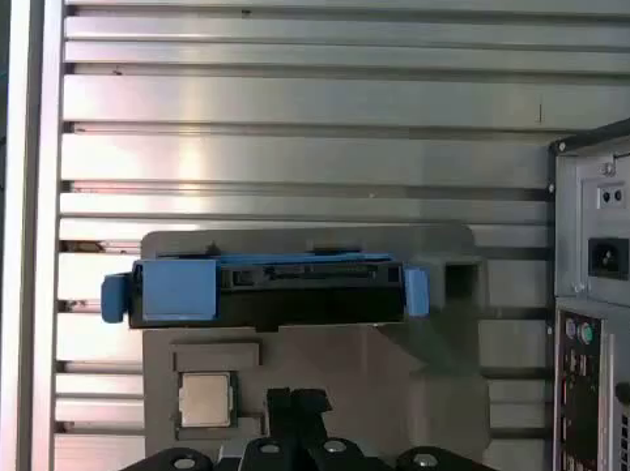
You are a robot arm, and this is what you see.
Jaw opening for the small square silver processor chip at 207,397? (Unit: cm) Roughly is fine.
approx. 4 centimeters
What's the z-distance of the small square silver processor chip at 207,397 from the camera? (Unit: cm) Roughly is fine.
approx. 32 centimeters
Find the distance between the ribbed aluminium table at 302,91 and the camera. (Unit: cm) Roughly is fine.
approx. 35 centimeters
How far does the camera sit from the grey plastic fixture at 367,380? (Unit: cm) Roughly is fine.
approx. 33 centimeters
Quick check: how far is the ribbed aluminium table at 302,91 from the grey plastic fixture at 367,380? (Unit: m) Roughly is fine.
approx. 0.19 meters
